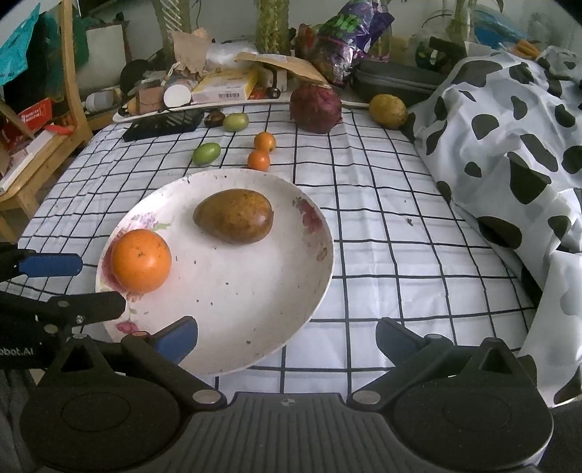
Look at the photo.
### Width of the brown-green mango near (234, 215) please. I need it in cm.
About 4.8 cm, judging by the image.

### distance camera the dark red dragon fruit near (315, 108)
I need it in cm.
The camera is 32.9 cm from the dark red dragon fruit near (315, 108).

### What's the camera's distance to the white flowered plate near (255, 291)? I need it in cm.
21.3 cm.

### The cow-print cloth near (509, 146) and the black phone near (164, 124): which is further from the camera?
It's the black phone.

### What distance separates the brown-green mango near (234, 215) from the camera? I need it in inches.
The brown-green mango near (234, 215) sits about 8.5 in away.

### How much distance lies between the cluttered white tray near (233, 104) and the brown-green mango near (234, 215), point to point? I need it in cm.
Roughly 31.9 cm.

